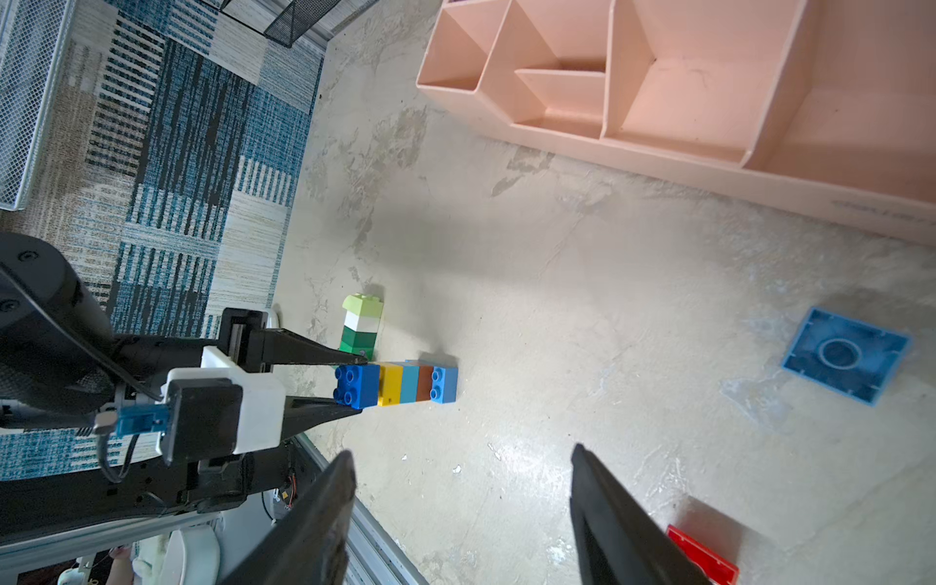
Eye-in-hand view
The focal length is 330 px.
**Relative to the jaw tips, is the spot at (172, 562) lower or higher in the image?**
lower

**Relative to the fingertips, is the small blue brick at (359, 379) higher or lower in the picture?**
higher

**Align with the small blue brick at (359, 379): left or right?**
left

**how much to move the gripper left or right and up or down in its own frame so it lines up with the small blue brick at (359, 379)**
8.5 cm to the left, 9.0 cm down

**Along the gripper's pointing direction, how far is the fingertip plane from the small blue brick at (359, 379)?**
14.4 cm

